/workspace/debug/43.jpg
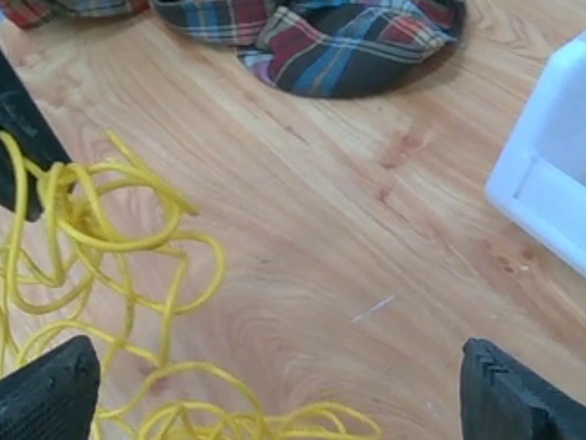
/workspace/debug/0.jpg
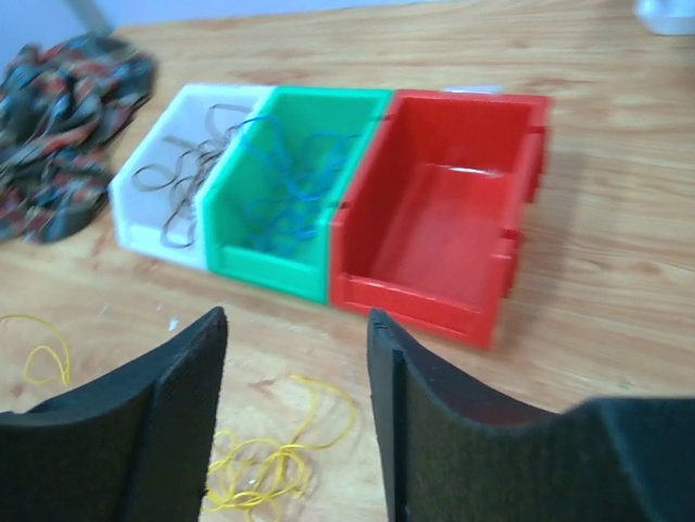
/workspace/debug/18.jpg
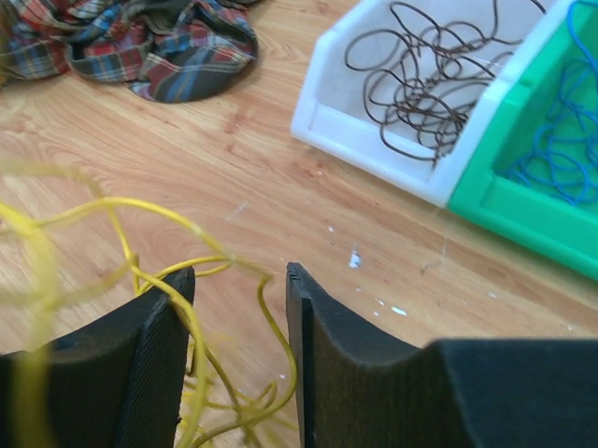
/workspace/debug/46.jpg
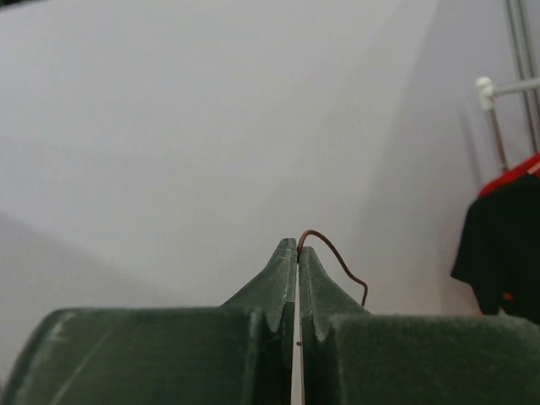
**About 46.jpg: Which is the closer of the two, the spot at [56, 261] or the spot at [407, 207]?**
The spot at [56, 261] is in front.

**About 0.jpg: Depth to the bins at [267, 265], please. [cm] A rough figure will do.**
Around 37 centimetres.

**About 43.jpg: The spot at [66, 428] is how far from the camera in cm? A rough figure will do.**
Estimated at 13 centimetres.

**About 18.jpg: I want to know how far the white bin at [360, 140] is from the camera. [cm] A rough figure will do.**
The depth is 27 centimetres.

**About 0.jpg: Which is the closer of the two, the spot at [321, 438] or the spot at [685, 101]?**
The spot at [321, 438], it seems.

